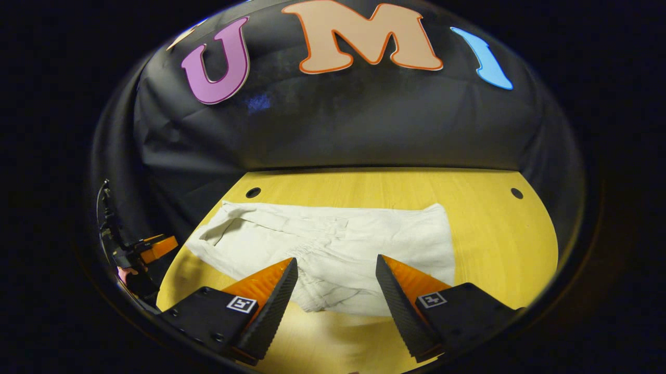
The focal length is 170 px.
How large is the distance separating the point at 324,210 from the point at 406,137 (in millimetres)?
311

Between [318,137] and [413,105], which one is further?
[318,137]

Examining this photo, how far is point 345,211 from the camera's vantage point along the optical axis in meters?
0.404

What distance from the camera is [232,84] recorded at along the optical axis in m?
0.307

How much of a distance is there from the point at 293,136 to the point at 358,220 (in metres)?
0.319

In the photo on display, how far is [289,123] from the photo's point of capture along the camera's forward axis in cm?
41.8

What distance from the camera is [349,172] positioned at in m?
0.553

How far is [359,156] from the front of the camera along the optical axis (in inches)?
18.48

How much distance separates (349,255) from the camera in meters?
0.300

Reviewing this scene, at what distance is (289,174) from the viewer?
62.1 centimetres

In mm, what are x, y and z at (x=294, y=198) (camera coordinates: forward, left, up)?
(506, 120, -26)

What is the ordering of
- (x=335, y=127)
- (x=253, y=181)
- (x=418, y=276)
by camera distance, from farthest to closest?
(x=253, y=181) > (x=335, y=127) > (x=418, y=276)

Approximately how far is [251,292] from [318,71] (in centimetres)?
43.6

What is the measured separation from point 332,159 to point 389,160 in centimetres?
17.4

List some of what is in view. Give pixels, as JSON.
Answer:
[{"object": "wooden bench", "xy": [488, 229]}]

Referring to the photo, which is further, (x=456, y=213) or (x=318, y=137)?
(x=318, y=137)

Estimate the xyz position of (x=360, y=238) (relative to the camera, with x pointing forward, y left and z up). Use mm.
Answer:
(325, -56, -109)

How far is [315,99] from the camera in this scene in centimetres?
35.5
